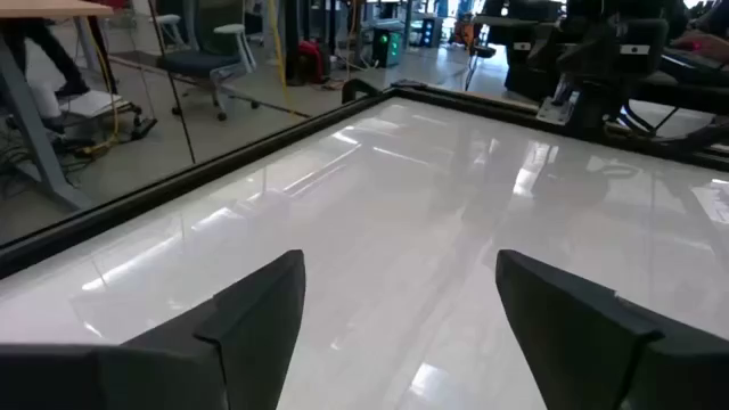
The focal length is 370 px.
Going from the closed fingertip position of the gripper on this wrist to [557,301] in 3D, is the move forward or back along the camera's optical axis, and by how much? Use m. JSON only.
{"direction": "back", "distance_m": 0.033}

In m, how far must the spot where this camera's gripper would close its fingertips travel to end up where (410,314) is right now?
0.18

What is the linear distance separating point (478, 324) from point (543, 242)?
14.1 cm

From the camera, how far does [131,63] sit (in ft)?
10.53

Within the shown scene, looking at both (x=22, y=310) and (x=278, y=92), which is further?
(x=278, y=92)

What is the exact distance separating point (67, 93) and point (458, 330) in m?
2.61

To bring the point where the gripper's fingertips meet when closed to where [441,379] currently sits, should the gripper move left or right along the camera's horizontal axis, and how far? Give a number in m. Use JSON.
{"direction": "right", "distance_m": 0.036}

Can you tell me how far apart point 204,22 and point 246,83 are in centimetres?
84.5

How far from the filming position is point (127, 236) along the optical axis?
33.3cm

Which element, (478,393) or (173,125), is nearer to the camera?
(478,393)

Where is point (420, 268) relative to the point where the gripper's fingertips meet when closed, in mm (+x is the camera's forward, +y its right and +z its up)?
(210, 36, -32)

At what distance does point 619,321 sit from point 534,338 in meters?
0.03

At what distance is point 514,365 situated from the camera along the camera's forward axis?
9.53 inches

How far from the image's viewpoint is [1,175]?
68.28 inches

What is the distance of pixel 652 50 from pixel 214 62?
2705mm

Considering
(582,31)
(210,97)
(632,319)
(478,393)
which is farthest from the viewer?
(210,97)

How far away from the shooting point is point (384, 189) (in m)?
0.43

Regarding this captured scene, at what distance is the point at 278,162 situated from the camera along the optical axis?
18.87 inches

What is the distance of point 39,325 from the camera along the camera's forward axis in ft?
0.81

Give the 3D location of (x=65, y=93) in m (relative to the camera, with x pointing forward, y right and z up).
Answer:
(2.045, -1.695, 0.646)

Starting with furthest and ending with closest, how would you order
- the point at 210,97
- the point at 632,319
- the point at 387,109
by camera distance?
the point at 210,97 → the point at 387,109 → the point at 632,319

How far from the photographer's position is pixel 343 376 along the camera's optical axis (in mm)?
229

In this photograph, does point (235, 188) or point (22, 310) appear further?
point (235, 188)

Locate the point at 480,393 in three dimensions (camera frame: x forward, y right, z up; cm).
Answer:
(22.4, 6.9, -11.3)

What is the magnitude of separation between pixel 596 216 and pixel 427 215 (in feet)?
0.63

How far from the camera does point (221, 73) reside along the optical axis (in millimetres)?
2624

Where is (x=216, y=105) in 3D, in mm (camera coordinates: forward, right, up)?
(2734, -1121, 773)
